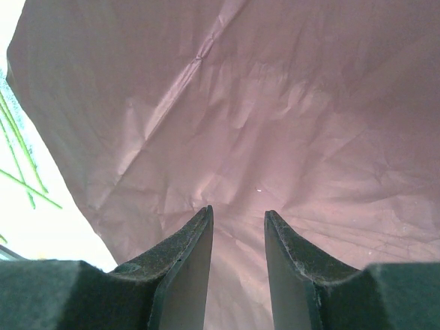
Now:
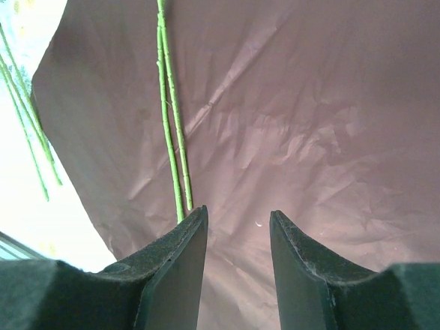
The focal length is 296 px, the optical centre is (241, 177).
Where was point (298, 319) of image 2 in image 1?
on the gripper
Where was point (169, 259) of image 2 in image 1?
on the gripper
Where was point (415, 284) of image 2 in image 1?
on the gripper
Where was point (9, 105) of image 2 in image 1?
out of view
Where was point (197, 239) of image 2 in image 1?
on the gripper
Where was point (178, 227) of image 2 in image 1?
on the gripper
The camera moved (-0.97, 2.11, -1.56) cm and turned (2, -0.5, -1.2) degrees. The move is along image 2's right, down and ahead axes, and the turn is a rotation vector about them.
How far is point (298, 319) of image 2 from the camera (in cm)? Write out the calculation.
Match in image 1: it moves with the camera, so can't triangulate
Depth ≈ 7.5 cm
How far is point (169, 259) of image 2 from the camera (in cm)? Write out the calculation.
Match in image 1: it moves with the camera, so can't triangulate
Depth ≈ 8.2 cm
